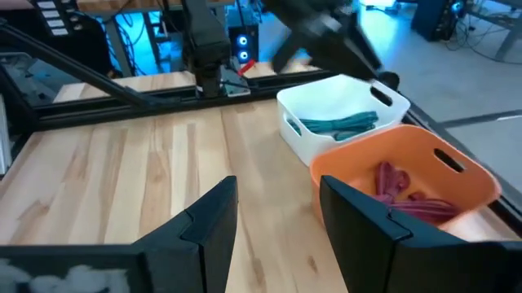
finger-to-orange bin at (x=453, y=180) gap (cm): 36.0
